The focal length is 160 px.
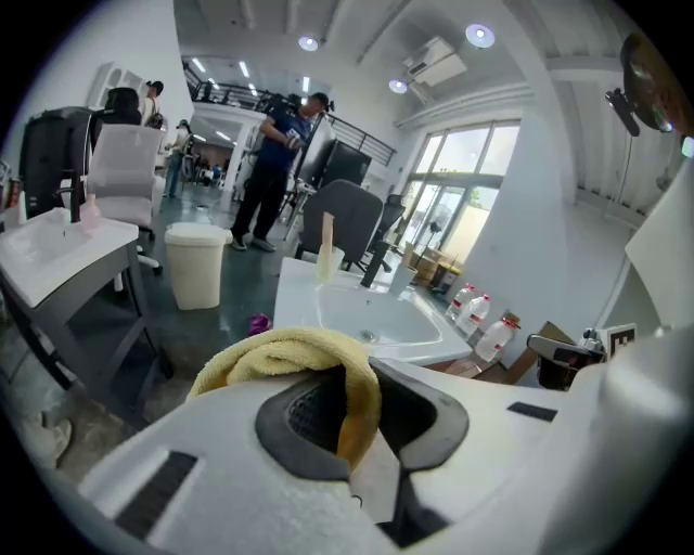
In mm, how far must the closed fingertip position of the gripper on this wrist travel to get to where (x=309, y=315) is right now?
261

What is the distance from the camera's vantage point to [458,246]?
3032 mm

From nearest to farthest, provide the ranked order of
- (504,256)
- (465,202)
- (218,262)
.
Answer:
(218,262)
(504,256)
(465,202)

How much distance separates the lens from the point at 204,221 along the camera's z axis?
165.3 centimetres

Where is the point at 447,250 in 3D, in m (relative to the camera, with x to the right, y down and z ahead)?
(2.059, -0.599, 3.253)

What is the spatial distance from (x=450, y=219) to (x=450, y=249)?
745mm

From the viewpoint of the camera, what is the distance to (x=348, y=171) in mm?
1285

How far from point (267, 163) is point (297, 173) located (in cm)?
57.8

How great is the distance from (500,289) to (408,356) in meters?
2.784

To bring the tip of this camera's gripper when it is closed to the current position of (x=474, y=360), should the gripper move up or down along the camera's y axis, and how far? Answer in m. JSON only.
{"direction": "down", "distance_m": 0.837}

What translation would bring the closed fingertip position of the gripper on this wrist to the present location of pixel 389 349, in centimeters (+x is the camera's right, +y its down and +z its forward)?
(7.6, 10.4, 23.3)

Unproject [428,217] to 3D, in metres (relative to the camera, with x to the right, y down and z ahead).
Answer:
(1.972, -1.578, 3.868)

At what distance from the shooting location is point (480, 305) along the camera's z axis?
1.694 metres

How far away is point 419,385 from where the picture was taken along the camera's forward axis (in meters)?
0.067

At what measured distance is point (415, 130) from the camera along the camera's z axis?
4340 mm

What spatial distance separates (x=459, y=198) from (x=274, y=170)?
377.8 cm

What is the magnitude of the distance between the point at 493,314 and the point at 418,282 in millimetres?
1402

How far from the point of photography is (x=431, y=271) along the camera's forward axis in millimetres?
3031

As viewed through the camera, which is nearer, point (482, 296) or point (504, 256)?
point (482, 296)

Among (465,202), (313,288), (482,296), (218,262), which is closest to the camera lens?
(313,288)

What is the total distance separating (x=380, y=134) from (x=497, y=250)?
214.98 inches

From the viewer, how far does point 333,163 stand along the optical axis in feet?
3.949

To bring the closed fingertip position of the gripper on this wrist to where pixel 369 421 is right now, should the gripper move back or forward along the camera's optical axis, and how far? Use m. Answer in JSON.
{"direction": "back", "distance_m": 0.029}

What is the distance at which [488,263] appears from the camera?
228.9cm

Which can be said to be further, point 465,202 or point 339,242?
point 465,202

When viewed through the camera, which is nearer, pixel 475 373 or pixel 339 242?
pixel 339 242

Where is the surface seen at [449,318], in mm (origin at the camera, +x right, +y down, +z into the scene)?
(1324, 540, 2021)
